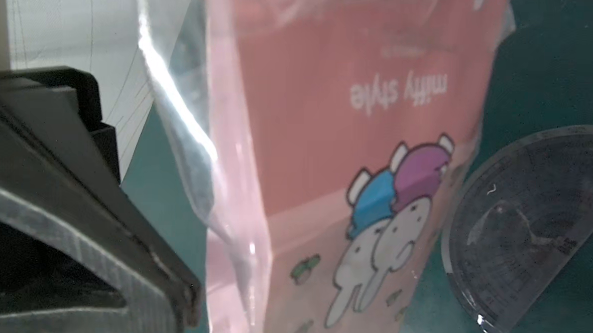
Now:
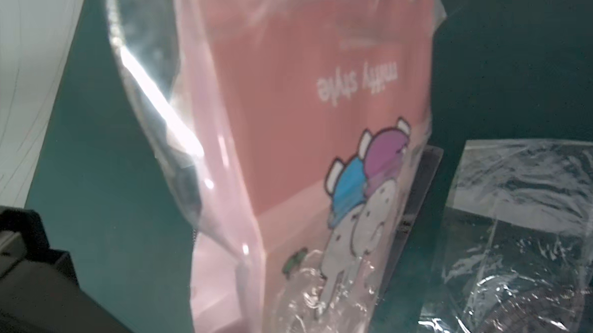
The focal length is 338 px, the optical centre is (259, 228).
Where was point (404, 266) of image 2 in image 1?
[551, 300]
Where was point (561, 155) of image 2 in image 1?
out of view
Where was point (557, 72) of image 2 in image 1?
out of view
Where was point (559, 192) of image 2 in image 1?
out of view
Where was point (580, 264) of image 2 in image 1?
out of view
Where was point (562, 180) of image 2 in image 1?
out of view
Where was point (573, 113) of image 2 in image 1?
out of view
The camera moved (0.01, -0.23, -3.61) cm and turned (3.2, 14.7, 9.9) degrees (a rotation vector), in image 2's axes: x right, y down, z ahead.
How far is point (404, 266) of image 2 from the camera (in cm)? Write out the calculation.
Same point in image 1: (551, 300)
Lens distortion: small
Without the rotation = (551, 300) rotated by (-3.2, -14.7, -9.9) degrees = (434, 270)
Parallax in x = 434 − 404 = 30 px
Pixels from centre = 434 − 259 = 175 px
Depth = (focal length × move right − pixels from centre × move ahead) ÷ parallax = (338 × 0.01 − 175 × (-3.61)) ÷ 30 = (3.38 − (-631.75)) ÷ 30 = 635.13 ÷ 30 = 21.2 cm
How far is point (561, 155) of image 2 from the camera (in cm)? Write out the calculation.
Same point in image 1: out of view, so can't triangulate
Estimated depth ≈ 17.6 cm
